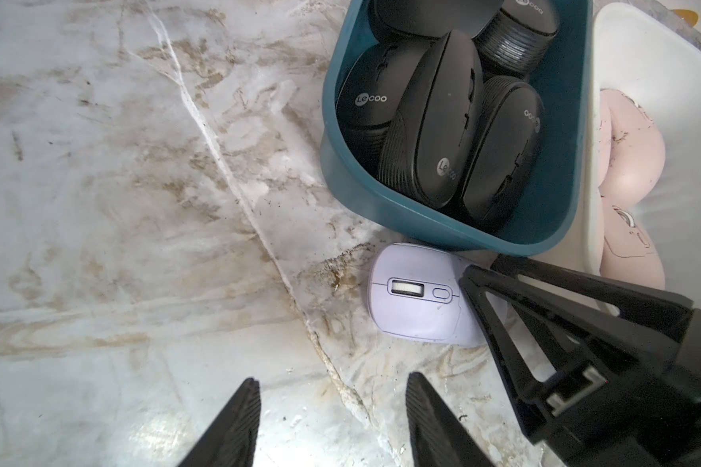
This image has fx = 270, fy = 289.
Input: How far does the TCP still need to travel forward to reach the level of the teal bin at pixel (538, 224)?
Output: Around 9.4 cm forward.
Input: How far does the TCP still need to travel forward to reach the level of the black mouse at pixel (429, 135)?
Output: Around 8.2 cm forward.
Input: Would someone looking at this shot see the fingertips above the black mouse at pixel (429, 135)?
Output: No.
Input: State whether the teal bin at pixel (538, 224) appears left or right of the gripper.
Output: Confirmed: right.
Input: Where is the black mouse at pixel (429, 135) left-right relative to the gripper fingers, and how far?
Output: It comes to 5.2 cm to the right.
